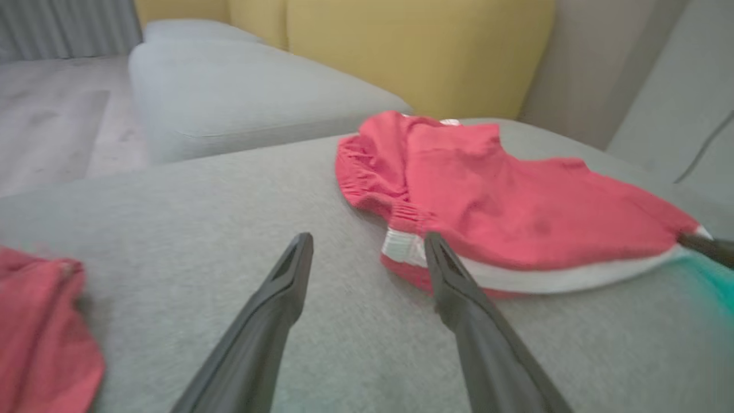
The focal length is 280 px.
What is the depth value of pixel (344, 322)? Reply in plain English. Close to 14.6 centimetres.
How far into the scene is pixel (510, 78), counting from the camera? Reply in plain English. Maybe 69.5 centimetres.
Which is farther away in this picture, pixel (292, 79) or pixel (203, 306)? Reply in plain English. Pixel (292, 79) is farther.
